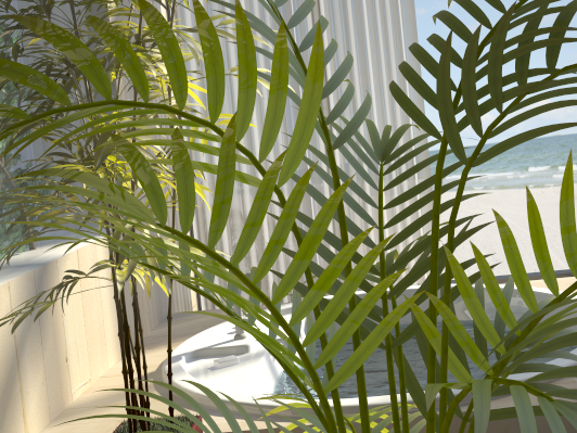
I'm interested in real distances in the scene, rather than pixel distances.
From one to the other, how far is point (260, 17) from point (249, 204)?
92cm

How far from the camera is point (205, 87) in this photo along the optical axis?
15.4ft

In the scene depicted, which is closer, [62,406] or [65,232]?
[62,406]

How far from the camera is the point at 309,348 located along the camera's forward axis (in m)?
1.22

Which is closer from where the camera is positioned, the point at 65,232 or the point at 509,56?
the point at 509,56

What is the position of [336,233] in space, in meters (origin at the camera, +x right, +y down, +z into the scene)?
(0.24, 0.08, 4.76)

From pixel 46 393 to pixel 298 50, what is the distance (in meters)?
2.10

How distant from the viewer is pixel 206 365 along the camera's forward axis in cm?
347

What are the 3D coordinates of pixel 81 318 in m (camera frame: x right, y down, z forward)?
(-0.69, 0.34, 3.35)

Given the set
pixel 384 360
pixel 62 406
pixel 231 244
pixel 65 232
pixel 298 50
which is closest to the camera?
pixel 298 50

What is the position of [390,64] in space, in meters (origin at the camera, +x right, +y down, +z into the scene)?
(0.49, -0.73, 4.57)

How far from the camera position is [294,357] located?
1072 mm

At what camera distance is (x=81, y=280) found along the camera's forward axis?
11.1 ft

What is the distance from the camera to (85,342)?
3368mm

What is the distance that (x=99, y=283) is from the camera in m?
3.54

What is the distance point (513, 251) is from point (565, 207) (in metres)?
0.09

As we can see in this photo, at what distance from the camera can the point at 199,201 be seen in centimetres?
480

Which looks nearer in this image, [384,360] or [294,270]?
[294,270]

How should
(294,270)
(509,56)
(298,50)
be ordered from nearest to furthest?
(294,270) < (509,56) < (298,50)

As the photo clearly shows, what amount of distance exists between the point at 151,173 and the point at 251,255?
3936 mm

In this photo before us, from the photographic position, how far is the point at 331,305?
1.01 m

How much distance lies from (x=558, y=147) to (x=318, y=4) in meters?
10.8

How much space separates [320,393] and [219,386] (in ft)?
7.07
